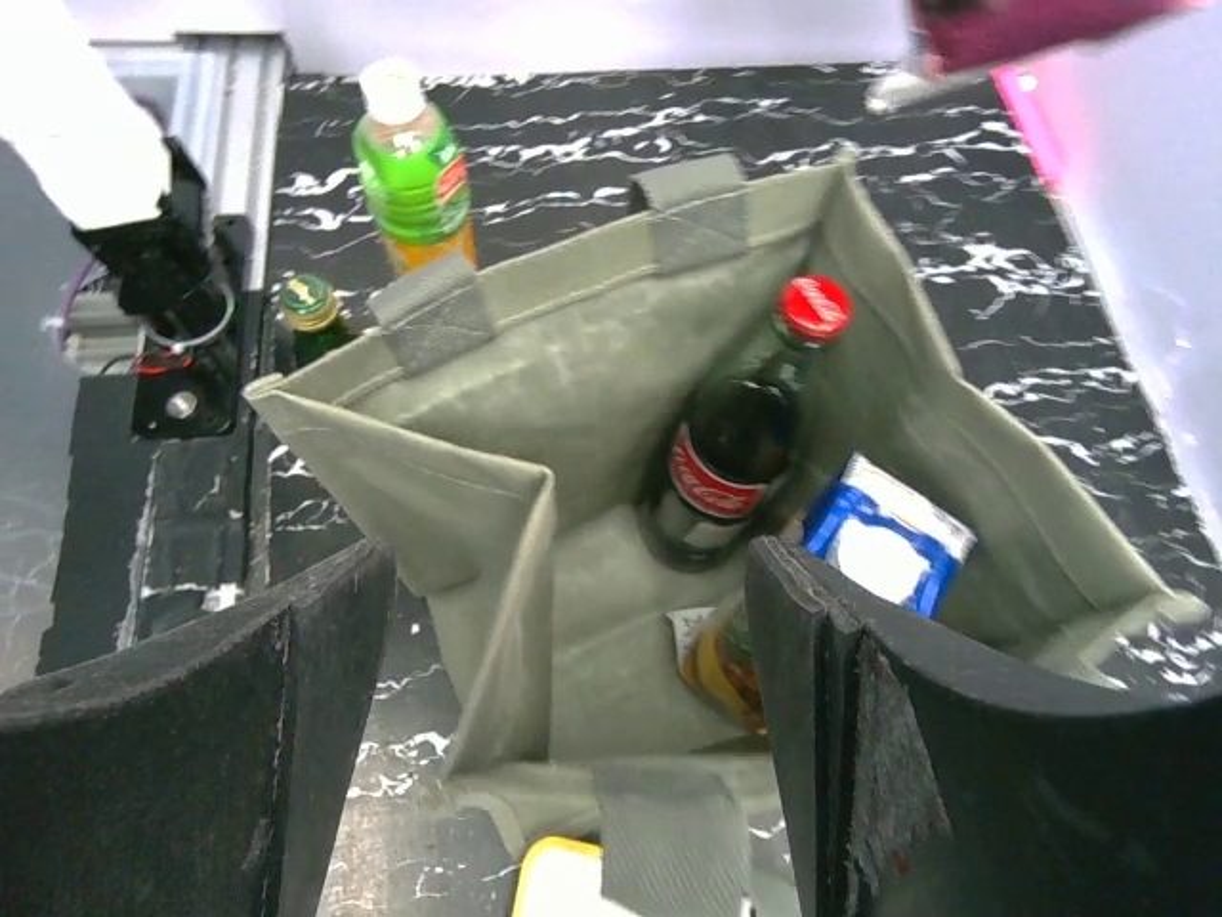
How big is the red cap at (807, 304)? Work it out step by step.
Real size ~ 2.7 cm
Edge pixels: (783, 292), (848, 324)
Size in pixels = sqrt((848 - 783)**2 + (324 - 292)**2) = 72 px
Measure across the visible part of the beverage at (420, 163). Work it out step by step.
Real size ~ 6.0 cm
Edge pixels: (362, 178), (462, 153)
Size in pixels = sqrt((462 - 362)**2 + (178 - 153)**2) = 103 px
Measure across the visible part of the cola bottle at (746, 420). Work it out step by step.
Real size ~ 5.8 cm
Edge pixels: (694, 390), (795, 448)
Size in pixels = sqrt((795 - 694)**2 + (448 - 390)**2) = 116 px
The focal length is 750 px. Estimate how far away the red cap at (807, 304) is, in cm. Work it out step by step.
Depth = focal length * real size / size in pixels = 750 * 2.7 / 72 = 28.1 cm
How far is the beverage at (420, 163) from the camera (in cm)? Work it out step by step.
Depth = focal length * real size / size in pixels = 750 * 6.0 / 103 = 43.7 cm
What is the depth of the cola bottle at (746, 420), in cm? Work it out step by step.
Depth = focal length * real size / size in pixels = 750 * 5.8 / 116 = 37.5 cm
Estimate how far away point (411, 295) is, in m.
0.27
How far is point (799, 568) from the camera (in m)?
0.12
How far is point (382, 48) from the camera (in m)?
0.69
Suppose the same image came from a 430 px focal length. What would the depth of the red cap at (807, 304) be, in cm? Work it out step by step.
Depth = focal length * real size / size in pixels = 430 * 2.7 / 72 = 16.1 cm
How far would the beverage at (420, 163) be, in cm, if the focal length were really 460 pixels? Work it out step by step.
Depth = focal length * real size / size in pixels = 460 * 6.0 / 103 = 26.8 cm
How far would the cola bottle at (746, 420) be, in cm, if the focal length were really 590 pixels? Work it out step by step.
Depth = focal length * real size / size in pixels = 590 * 5.8 / 116 = 29.5 cm
